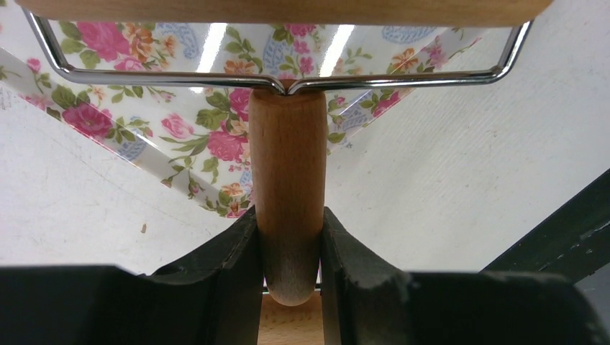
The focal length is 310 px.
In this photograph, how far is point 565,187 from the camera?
0.275 meters

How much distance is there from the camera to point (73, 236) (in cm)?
26.5

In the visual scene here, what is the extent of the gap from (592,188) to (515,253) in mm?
95

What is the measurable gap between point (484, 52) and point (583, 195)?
0.193 meters

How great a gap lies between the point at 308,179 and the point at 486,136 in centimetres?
19.8

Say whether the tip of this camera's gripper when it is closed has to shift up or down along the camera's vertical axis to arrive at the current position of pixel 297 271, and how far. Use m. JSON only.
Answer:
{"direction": "down", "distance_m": 0.019}

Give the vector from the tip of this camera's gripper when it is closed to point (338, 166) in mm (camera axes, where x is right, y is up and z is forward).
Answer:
(32, 25, 91)

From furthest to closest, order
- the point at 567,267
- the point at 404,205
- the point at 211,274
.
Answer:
the point at 567,267
the point at 404,205
the point at 211,274

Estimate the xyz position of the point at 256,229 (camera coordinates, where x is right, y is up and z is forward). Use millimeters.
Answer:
(-17, -19, 111)

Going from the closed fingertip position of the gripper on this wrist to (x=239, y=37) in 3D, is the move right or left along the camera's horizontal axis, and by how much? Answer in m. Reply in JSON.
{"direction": "left", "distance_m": 0.031}

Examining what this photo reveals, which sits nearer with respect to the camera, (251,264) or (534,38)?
(251,264)

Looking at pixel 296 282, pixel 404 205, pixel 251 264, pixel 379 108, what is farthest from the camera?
pixel 404 205

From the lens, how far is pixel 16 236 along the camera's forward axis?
0.848 ft

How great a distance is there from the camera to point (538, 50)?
196mm

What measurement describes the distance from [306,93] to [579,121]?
25.5 centimetres

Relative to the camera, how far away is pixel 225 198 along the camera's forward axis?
0.247 m

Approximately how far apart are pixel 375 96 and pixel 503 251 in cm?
24.6

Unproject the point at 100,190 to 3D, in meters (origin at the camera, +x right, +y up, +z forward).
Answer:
(-0.156, -0.011, 0.238)

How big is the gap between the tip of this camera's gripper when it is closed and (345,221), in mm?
139

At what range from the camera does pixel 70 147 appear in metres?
0.212

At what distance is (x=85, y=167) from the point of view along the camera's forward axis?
0.732 feet

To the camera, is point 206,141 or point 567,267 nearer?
point 206,141

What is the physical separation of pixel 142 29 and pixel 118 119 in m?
0.063

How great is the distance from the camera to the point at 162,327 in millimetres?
46

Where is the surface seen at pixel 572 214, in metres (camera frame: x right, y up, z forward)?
(0.261, -0.037, 0.298)

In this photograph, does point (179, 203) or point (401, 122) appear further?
point (179, 203)

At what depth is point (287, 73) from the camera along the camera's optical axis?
0.192 metres
